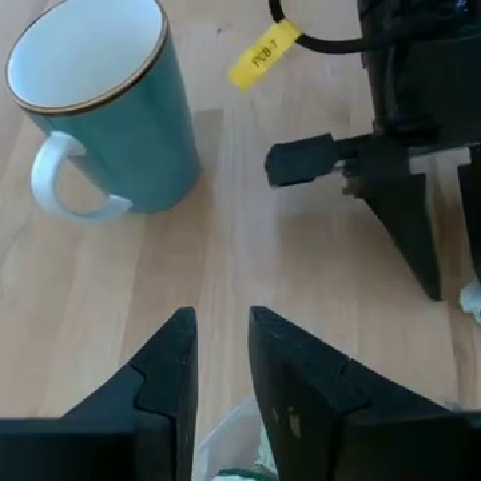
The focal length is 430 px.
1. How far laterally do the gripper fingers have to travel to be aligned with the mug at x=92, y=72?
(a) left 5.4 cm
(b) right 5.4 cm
(a)
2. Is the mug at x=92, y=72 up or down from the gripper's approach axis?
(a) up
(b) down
(a)
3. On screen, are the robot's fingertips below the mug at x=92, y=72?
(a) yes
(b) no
(a)
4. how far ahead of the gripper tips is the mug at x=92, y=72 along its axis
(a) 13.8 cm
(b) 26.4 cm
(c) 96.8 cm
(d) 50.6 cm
(a)
